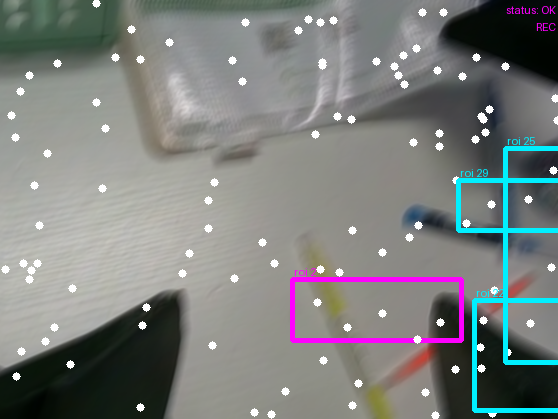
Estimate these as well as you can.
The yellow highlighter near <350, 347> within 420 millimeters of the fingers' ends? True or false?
True.
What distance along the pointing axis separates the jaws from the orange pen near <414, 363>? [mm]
87 millimeters.
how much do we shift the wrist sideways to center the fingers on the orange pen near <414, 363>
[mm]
Right: 63 millimeters.
